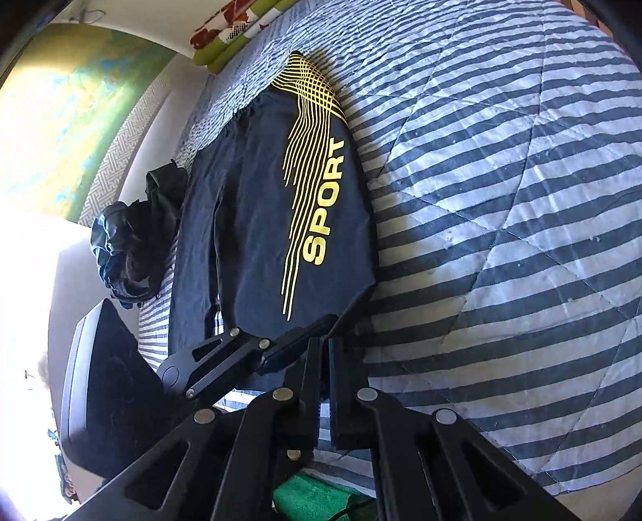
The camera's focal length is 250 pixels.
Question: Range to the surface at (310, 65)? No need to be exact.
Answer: 0.29 metres

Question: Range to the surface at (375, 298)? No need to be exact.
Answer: 0.17 metres

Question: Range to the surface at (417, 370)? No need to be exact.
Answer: 0.14 metres

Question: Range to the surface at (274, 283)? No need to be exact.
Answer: 0.23 metres

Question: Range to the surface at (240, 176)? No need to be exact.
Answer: 0.34 metres

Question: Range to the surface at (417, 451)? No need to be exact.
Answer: 0.04 metres

